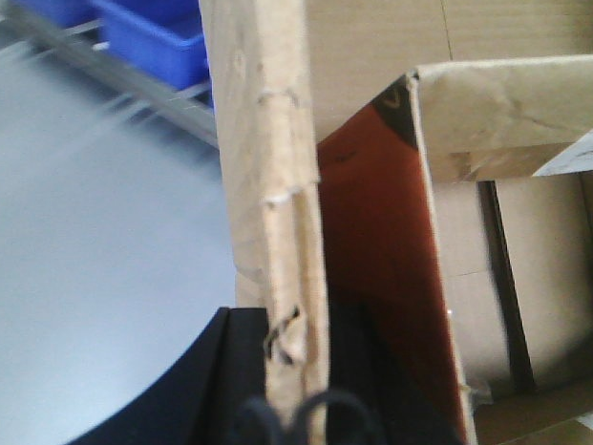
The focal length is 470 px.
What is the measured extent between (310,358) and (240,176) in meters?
0.064

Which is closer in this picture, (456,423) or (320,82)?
(456,423)

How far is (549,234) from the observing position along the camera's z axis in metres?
0.297

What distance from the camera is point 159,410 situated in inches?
2.79

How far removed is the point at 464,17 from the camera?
0.292m

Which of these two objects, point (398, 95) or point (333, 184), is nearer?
point (398, 95)

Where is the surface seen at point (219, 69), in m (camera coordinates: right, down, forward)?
(-0.024, -0.048, 0.145)

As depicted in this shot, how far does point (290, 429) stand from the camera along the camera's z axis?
2.77 inches

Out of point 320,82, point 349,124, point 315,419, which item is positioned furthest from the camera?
point 320,82

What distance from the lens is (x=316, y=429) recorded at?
0.071 metres

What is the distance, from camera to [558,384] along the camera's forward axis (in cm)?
29.3

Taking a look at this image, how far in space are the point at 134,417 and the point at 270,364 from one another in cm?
2.1

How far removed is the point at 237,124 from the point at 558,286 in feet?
0.847

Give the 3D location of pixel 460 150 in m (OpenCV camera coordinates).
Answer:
(0.059, -0.026, 0.172)

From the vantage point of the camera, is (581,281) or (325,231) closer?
(325,231)

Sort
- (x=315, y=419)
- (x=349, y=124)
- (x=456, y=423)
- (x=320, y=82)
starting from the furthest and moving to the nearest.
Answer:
1. (x=320, y=82)
2. (x=349, y=124)
3. (x=456, y=423)
4. (x=315, y=419)

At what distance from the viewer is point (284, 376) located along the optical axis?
75 millimetres

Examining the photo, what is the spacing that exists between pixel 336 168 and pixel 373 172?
0.116 ft

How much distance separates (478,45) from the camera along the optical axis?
0.963ft

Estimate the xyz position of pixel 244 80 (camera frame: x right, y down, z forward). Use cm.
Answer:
(-1.1, -2.9, 9.6)

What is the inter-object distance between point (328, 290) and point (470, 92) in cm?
8.8

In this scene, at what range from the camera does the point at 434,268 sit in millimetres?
111

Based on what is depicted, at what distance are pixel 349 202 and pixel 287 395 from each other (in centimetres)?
8.0
